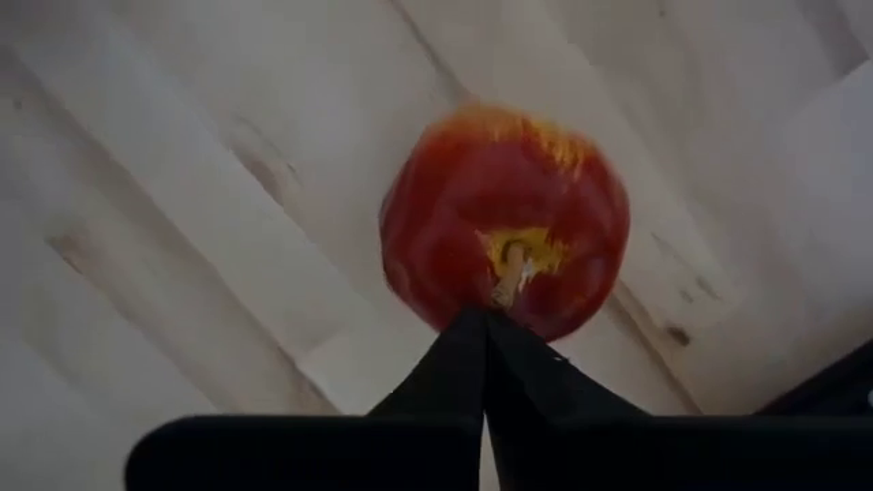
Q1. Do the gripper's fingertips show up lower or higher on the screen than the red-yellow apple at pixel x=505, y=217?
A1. lower

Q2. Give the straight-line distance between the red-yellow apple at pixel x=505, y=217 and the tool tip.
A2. roughly 2.7 cm

